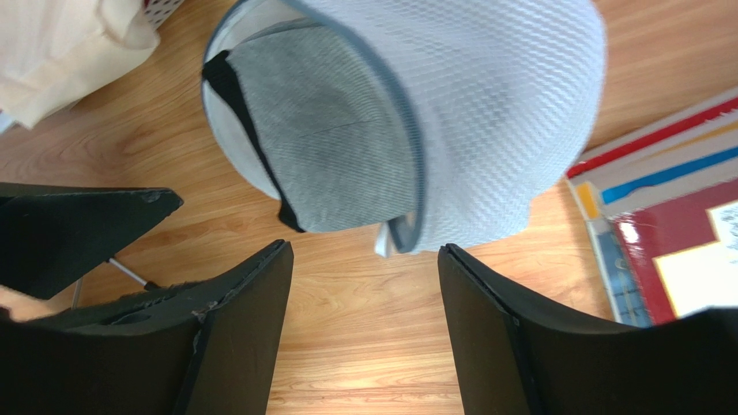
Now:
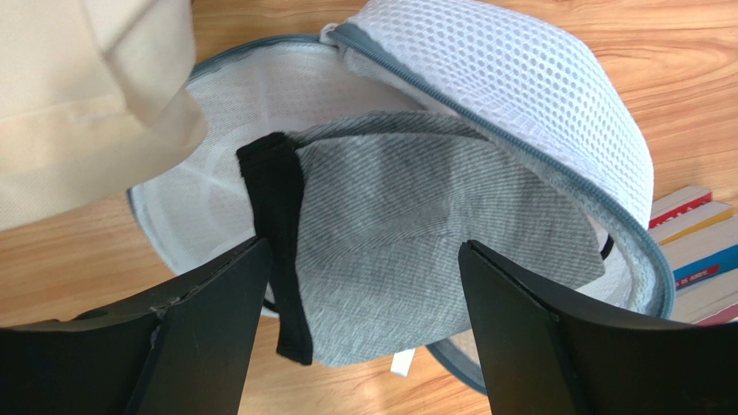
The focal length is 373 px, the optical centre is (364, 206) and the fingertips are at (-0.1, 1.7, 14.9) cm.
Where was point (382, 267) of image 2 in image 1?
[325, 148]
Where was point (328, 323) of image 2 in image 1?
[297, 193]
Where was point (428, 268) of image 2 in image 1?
[363, 150]
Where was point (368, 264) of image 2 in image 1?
[313, 146]
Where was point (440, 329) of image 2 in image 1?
[388, 207]
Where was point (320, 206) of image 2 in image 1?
[255, 96]
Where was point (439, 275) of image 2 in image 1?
[373, 156]
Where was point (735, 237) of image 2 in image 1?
out of view
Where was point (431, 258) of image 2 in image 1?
[364, 141]
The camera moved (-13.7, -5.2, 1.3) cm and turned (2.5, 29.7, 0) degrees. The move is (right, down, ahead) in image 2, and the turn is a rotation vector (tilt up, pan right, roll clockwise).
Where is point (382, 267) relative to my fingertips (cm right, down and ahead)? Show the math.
Same point in image 1: (325, 148)
Lens distortion: small
Without the rotation = (325, 148) rotated by (-2.5, -29.7, 0) degrees = (97, 154)
Parallax in x = 97 − 382 = -285 px
Pixels from centre = 97 − 364 = -267 px
Depth = (focal length × move right − pixels from centre × move ahead) ÷ parallax = (373 × (-13.7) − (-267) × 1.3) ÷ (-285) = (-5110.1 − (-347.1)) ÷ (-285) = -4763 ÷ (-285) = 16.7 cm
Right of the camera = (x − centre x) × depth ÷ focal length = (382 − 364) × 16.7 ÷ 373 = 0.8 cm
Down from the camera = (y − centre y) × depth ÷ focal length = (267 − 206) × 16.7 ÷ 373 = 2.7 cm
Offset = (right, down, depth) − fingertips = (0.8, 2.7, 16.7) − (-0.1, 1.7, 14.9) = (0.9, 1.0, 1.8) cm
Between the fingers? no
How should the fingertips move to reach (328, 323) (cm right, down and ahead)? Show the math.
Same point in image 1: (297, 193)
Lens distortion: small
Without the rotation = (297, 193) rotated by (-2.5, -29.7, 0) degrees = (52, 208)
Parallax in x = 52 − 328 = -276 px
Pixels from centre = 52 − 364 = -312 px
Depth = (focal length × move right − pixels from centre × move ahead) ÷ parallax = (373 × (-13.7) − (-312) × 1.3) ÷ (-276) = (-5110.1 − (-405.6)) ÷ (-276) = -4704.5 ÷ (-276) = 17.0 cm
Right of the camera = (x − centre x) × depth ÷ focal length = (328 − 364) × 17.0 ÷ 373 = -1.6 cm
Down from the camera = (y − centre y) × depth ÷ focal length = (323 − 206) × 17.0 ÷ 373 = 5.3 cm
Offset = (right, down, depth) − fingertips = (-1.6, 5.3, 17.0) − (-0.1, 1.7, 14.9) = (-1.5, 3.6, 2.1) cm
Between the fingers? no
